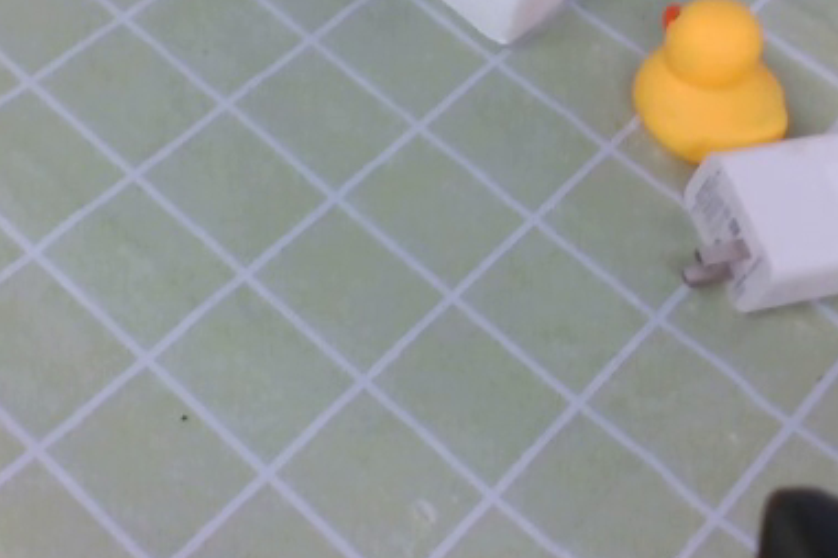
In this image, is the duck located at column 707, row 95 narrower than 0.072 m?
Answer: Yep.
